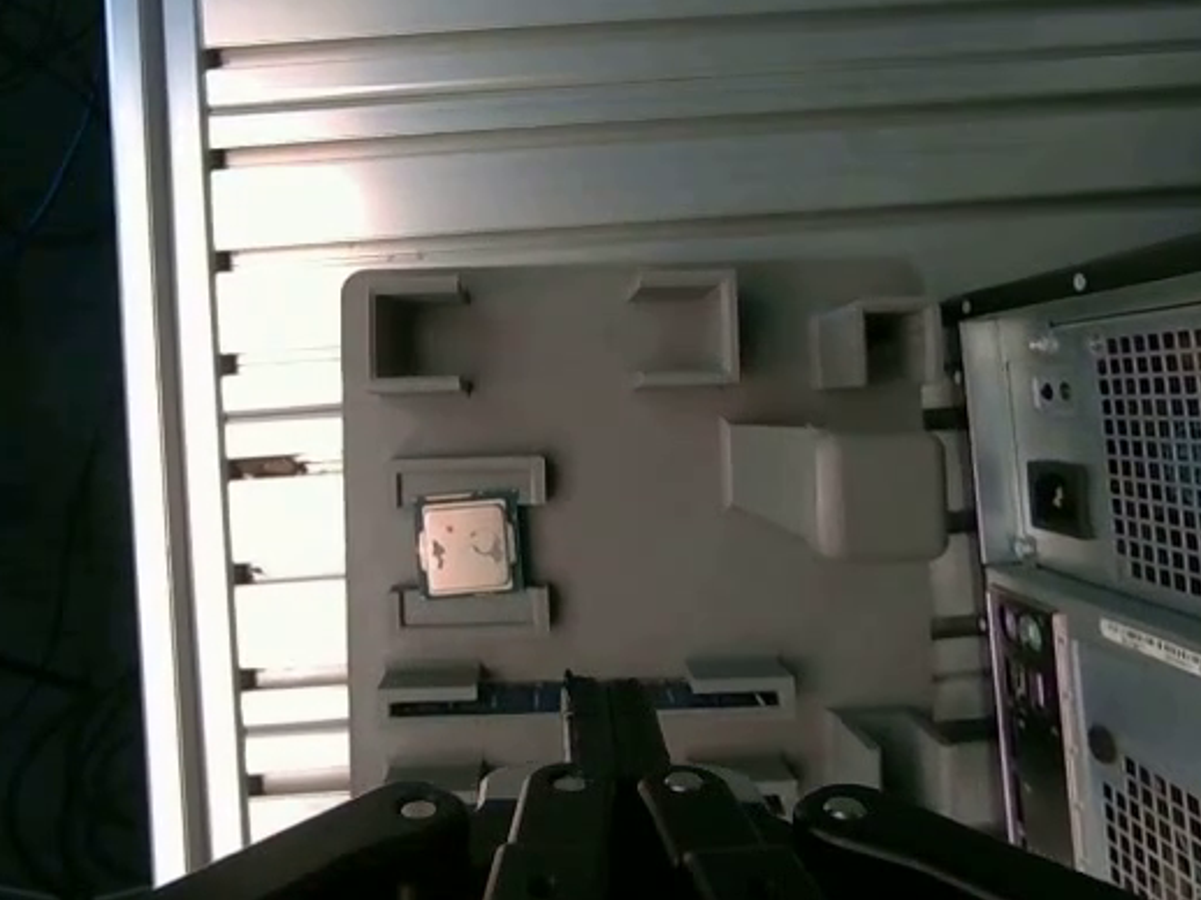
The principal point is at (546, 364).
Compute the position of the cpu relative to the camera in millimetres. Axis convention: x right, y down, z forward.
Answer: (-27, 66, 329)
